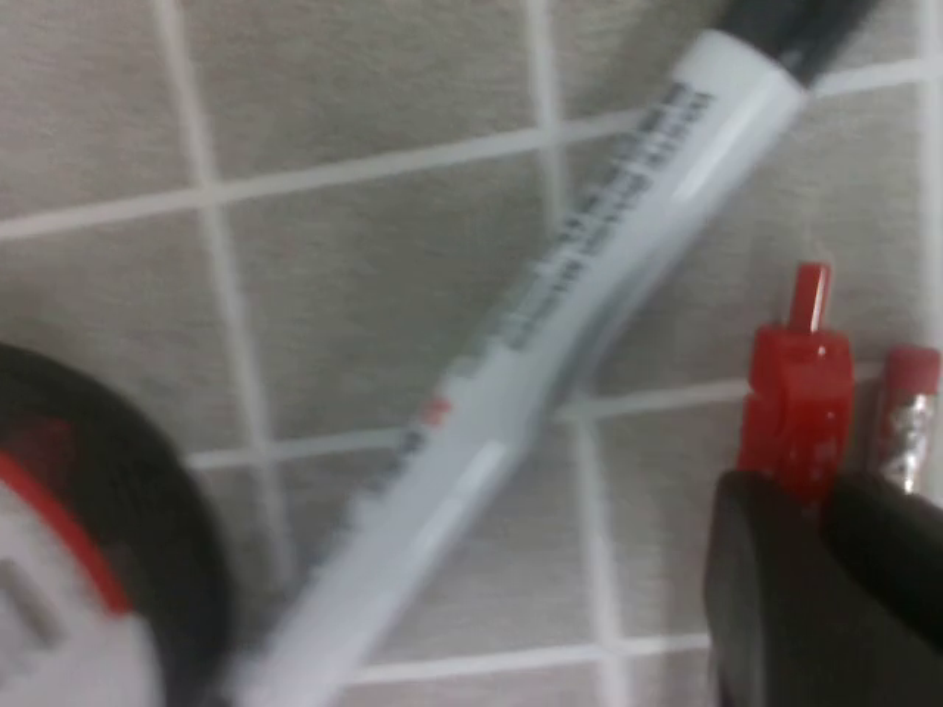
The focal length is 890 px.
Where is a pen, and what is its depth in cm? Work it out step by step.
Position in the image: (575, 280)
Edges: (498, 309), (581, 371)
Size in the image = √((581 - 498)² + (371 - 309)²) = 104 px
Physical size ≈ 1.4 cm
Depth = focal length · physical size / size in the image = 890 · 1.4 / 104 = 12.0 cm
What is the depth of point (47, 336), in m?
0.140
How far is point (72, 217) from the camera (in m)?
0.135
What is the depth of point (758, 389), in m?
0.125
